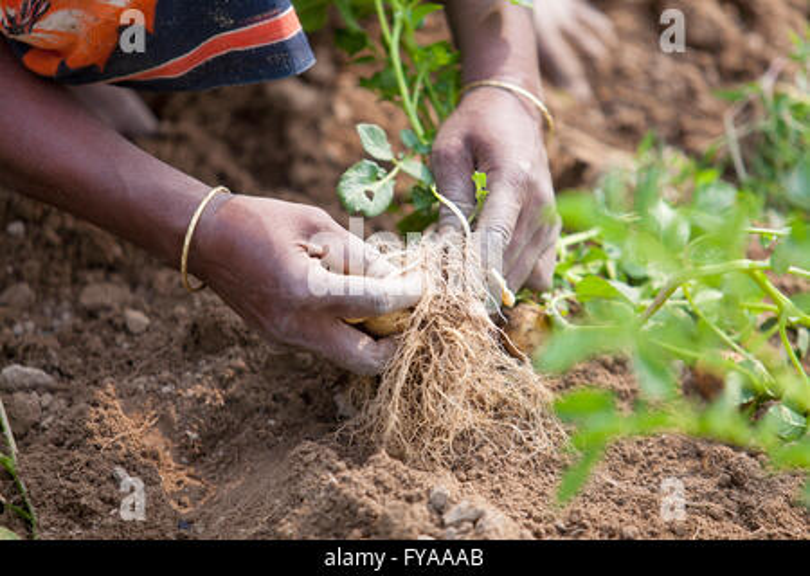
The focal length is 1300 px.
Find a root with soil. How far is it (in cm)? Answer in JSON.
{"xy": [454, 375], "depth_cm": 93.8}
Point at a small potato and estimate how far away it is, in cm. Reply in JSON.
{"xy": [384, 324], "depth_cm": 93.0}
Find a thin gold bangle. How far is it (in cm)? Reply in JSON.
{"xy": [191, 234], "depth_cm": 90.8}
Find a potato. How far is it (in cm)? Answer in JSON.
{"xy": [524, 328], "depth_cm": 99.7}
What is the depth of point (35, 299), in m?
1.143
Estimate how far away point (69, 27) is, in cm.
94.8
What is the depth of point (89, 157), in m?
0.935
